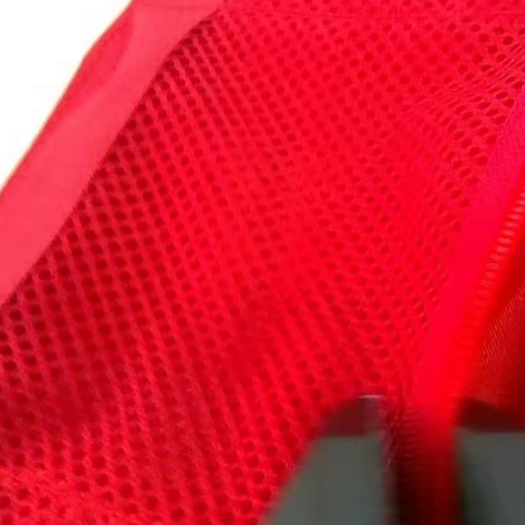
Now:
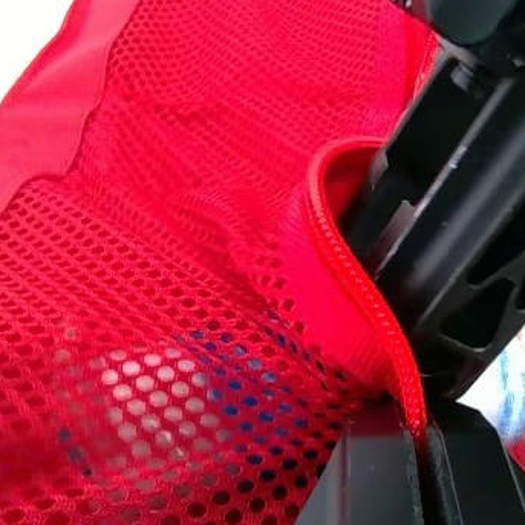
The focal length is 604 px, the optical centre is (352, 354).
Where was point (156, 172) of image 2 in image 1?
out of view
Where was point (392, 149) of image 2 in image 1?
moved
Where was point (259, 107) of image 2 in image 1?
out of view
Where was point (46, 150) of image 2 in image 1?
out of view
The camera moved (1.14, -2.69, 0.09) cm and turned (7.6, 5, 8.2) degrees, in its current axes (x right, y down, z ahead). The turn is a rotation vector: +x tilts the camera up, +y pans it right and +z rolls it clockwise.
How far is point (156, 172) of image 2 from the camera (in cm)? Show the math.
Match in image 1: out of view, so can't triangulate
Depth ≈ 15.7 cm
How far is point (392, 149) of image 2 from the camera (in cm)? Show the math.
Match in image 1: it moved, so can't triangulate
Depth ≈ 9.7 cm
